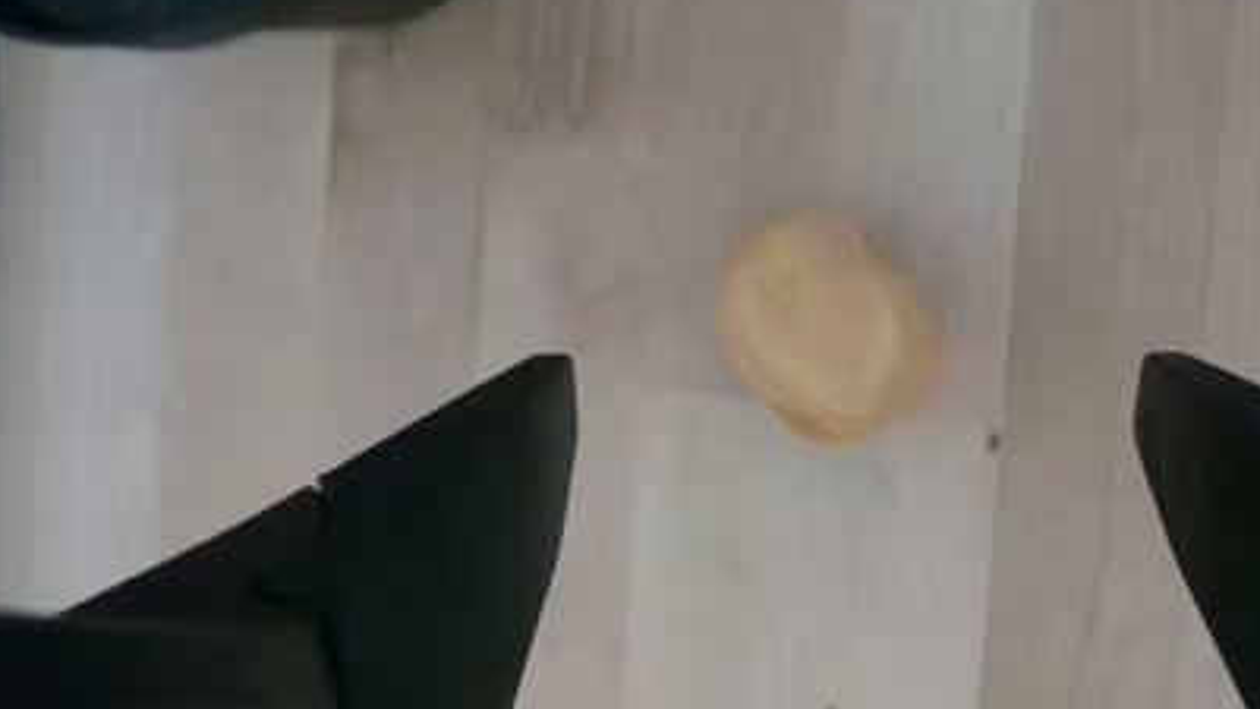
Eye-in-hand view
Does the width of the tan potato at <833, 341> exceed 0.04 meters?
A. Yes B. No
A.

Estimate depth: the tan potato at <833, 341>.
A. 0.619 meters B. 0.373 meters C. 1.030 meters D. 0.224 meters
D.

